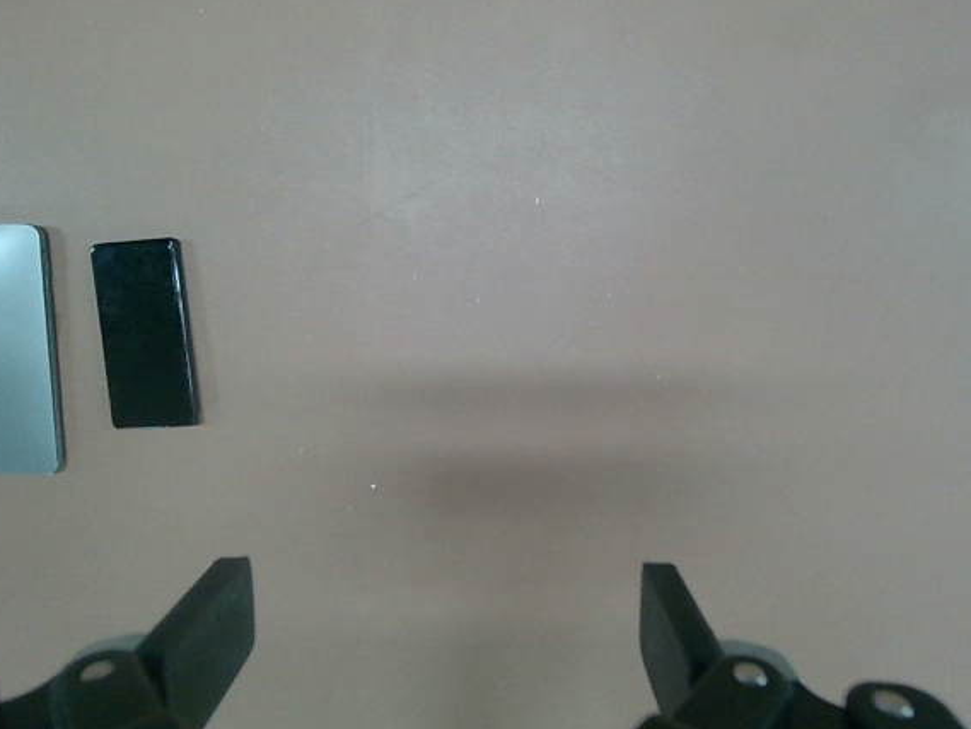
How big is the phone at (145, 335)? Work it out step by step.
Physical size ≈ 15.6 cm
Edge pixels: (134, 241), (156, 425)
Size in the image = sqrt((156 - 134)^2 + (425 - 241)^2) = 185 px
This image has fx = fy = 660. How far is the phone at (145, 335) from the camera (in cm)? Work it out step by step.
Depth = focal length * physical size / size in the image = 660 * 15.6 / 185 = 55.7 cm
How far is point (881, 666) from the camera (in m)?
0.583
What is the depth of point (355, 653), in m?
0.589
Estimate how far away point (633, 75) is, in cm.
52.6
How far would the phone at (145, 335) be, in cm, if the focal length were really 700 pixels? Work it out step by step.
Depth = focal length * physical size / size in the image = 700 * 15.6 / 185 = 59.0 cm
